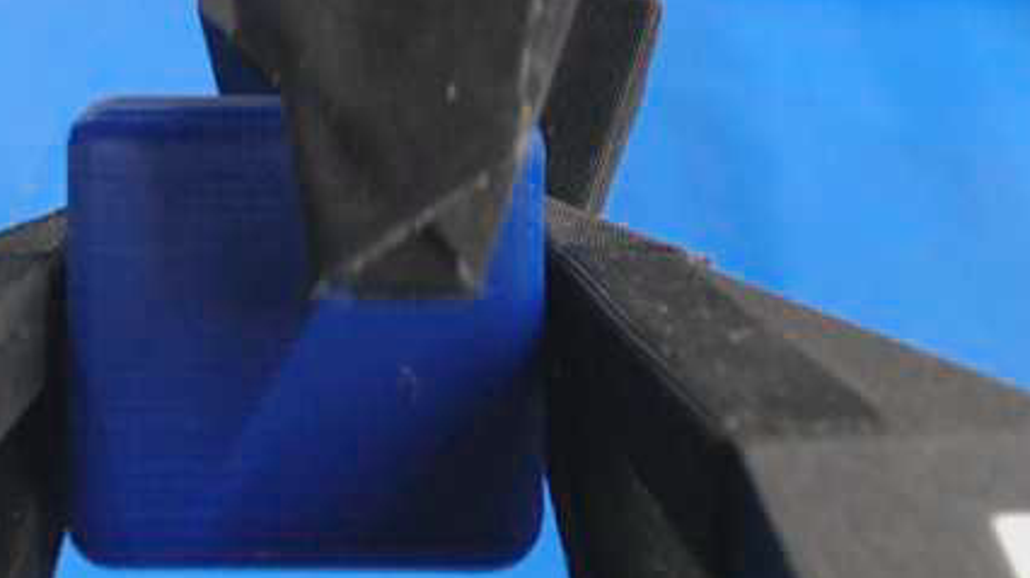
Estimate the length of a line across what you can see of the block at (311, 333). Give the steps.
Actual span ~ 4.1 cm
Edges: (68, 333), (540, 333)
Apparent span = 540 - 68 = 472 px
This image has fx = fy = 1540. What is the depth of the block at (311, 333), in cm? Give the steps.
Distance = focal length * actual span / apparent span = 1540 * 4.1 / 472 = 13.4 cm
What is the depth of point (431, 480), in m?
0.13
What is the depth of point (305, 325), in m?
0.13
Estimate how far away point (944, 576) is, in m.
0.09
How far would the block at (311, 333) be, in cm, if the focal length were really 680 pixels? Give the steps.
Distance = focal length * actual span / apparent span = 680 * 4.1 / 472 = 5.9 cm
